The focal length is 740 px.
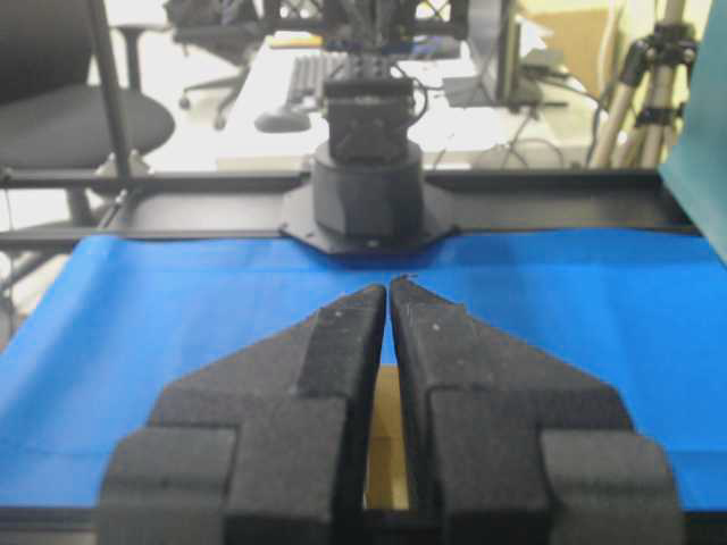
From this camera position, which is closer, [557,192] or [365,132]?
[365,132]

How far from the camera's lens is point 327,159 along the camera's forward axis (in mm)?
705

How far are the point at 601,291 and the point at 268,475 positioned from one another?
1.980 ft

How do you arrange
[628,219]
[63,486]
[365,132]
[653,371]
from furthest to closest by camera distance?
1. [628,219]
2. [365,132]
3. [653,371]
4. [63,486]

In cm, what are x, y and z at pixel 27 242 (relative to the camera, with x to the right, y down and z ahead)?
(-34.2, -4.2, 76.2)

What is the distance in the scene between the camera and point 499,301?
62.8 centimetres

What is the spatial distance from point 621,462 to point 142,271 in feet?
2.202

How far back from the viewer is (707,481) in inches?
17.82

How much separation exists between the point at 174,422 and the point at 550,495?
42mm

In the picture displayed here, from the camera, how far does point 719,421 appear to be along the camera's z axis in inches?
19.67

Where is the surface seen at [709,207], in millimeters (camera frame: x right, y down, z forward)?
(338, -73, 711)

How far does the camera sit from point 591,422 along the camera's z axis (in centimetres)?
8.4

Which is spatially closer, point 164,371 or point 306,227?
point 164,371

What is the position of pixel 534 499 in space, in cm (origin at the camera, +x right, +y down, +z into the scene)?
(1.9, 2.3, 7.8)

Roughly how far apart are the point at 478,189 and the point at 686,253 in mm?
244

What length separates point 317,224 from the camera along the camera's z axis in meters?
0.755

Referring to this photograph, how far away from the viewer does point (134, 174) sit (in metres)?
0.892

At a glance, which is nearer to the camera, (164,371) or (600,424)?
(600,424)

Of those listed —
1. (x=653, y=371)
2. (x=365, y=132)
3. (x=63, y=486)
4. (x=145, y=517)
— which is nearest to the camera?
(x=145, y=517)

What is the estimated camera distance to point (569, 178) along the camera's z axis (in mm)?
854

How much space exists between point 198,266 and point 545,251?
33.4 cm

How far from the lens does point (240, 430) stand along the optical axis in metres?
0.084

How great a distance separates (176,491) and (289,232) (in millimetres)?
672
